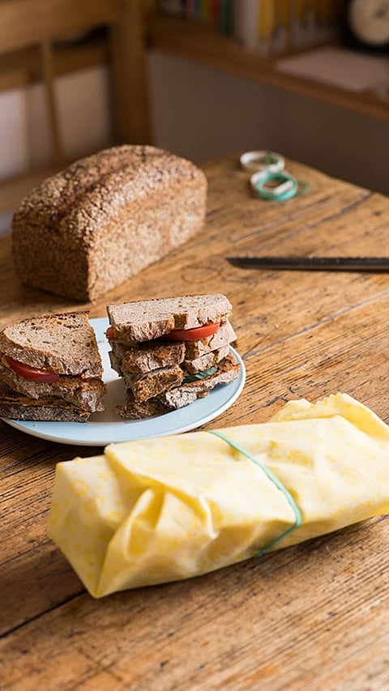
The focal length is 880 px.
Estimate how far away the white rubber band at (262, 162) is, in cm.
204.5
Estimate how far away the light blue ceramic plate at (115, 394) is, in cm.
114.6
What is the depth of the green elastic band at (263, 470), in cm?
93.2
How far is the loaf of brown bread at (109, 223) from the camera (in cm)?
159.2
